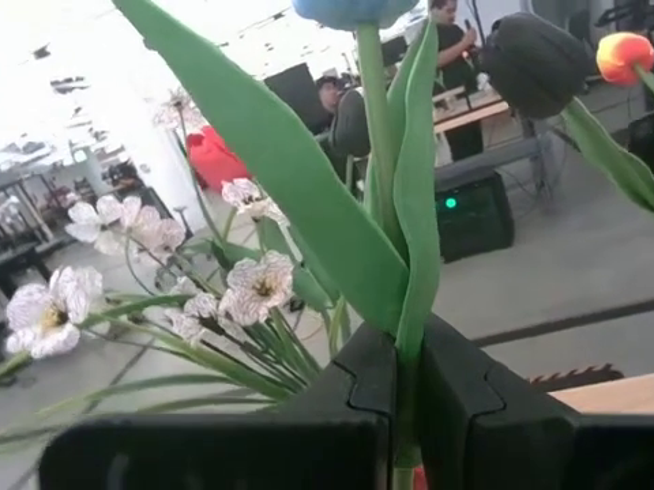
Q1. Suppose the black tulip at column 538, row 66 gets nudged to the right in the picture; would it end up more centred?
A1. no

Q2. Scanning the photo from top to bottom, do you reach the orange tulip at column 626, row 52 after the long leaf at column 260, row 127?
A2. no

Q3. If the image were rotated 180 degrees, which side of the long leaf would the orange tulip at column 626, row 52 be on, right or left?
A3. left

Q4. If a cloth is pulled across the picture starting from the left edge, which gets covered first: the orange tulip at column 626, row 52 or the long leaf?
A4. the long leaf

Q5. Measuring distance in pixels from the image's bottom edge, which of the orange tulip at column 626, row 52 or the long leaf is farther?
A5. the orange tulip

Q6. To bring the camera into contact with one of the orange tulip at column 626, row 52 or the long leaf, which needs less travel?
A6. the long leaf

